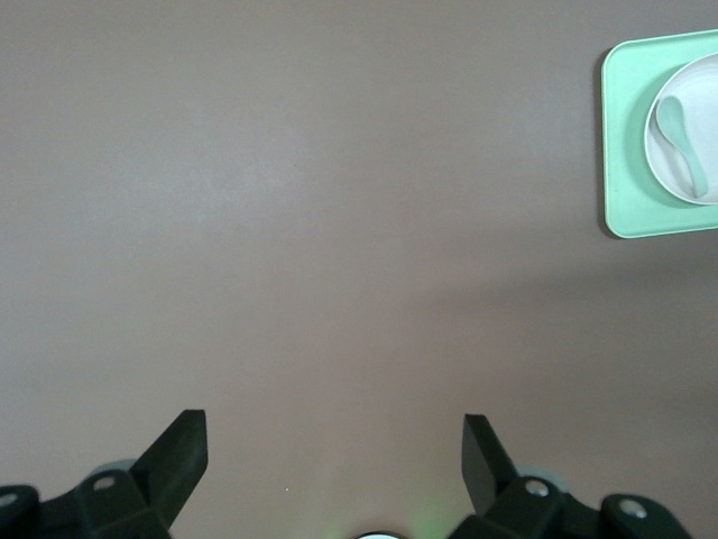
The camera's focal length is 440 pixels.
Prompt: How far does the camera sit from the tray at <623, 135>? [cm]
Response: Approximately 60.4 centimeters.

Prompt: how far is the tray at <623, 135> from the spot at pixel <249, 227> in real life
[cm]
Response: Roughly 54.6 centimeters in a straight line.

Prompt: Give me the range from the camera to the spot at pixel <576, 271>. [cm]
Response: The camera is 63.9 centimeters from the spot at pixel <576, 271>.

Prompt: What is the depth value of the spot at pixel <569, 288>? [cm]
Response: The depth is 64.3 centimeters.

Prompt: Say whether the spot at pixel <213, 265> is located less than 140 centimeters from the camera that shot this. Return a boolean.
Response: true

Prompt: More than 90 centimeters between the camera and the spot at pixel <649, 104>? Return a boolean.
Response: false

